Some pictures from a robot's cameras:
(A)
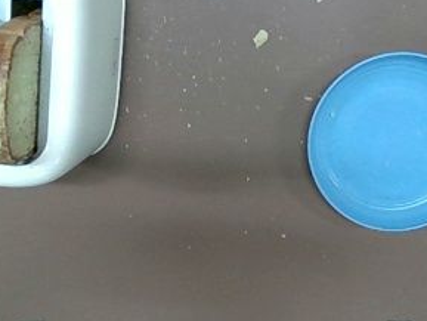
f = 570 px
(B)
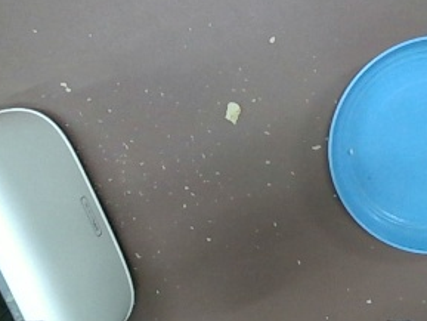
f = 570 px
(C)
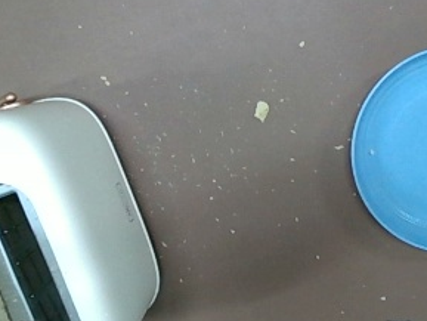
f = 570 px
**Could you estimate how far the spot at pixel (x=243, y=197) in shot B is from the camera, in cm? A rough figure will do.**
54 centimetres.

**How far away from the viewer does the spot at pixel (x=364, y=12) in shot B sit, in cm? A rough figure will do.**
50 centimetres.

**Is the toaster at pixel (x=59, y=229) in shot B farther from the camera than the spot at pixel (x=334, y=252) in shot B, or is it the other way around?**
The spot at pixel (x=334, y=252) in shot B.

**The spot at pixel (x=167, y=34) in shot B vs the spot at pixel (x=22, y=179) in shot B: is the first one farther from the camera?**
Yes.

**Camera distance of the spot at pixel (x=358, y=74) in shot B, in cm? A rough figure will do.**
49 centimetres.

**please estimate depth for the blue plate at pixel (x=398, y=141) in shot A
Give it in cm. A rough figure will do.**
62 centimetres.

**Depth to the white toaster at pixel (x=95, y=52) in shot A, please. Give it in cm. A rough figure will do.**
51 centimetres.

